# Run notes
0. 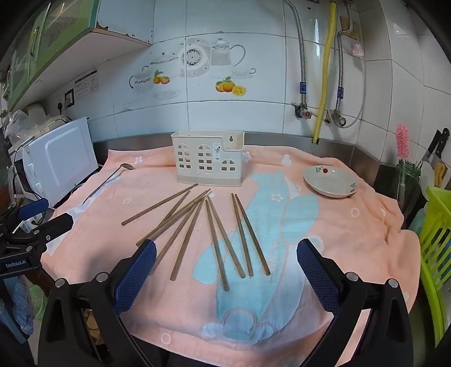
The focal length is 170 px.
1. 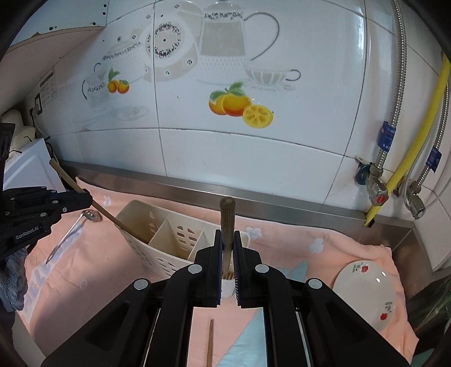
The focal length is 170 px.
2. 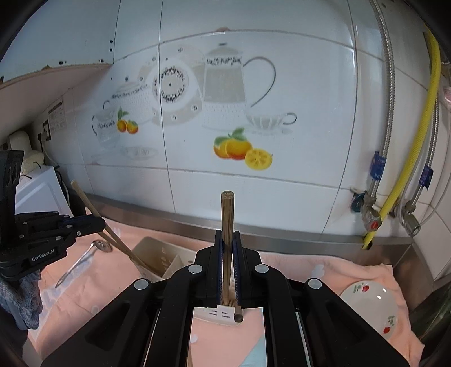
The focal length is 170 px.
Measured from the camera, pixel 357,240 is 28.7 cm away.
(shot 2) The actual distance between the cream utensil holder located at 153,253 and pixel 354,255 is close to 42.8 cm.
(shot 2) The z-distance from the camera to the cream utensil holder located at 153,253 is 28.8 cm.
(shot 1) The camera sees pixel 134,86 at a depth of 24.1 cm.
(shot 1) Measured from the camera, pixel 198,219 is 23.7 cm away.
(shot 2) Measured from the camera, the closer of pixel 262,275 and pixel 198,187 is pixel 262,275.
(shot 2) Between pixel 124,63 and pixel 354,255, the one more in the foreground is pixel 124,63.
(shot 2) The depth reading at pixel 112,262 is 36.4 cm.
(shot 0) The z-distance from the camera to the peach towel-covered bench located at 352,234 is 29.7 cm.
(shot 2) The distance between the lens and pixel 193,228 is 36.2 cm.
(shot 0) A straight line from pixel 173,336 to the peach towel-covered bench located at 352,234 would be 38.8 cm long.
